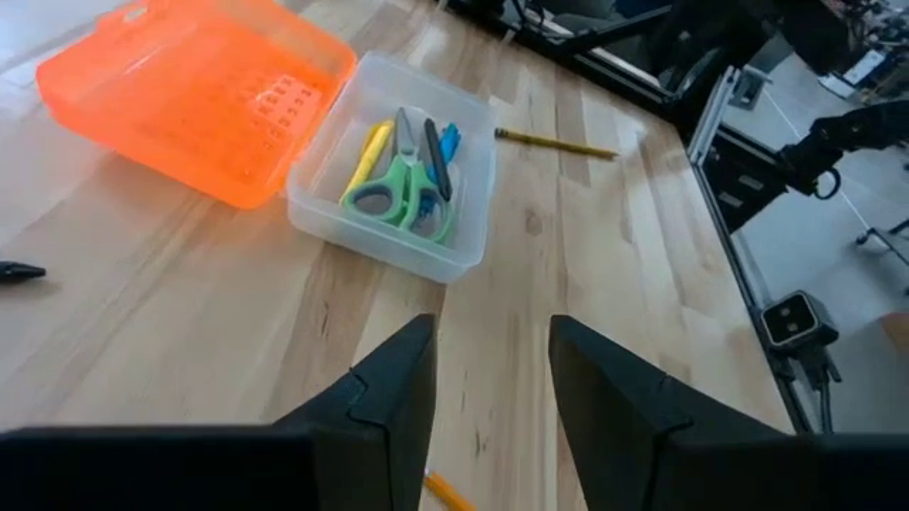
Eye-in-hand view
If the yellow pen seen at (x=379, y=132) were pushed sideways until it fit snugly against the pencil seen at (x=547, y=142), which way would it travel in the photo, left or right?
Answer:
right
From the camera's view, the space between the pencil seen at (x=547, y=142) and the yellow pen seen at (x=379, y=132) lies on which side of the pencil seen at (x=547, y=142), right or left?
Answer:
left
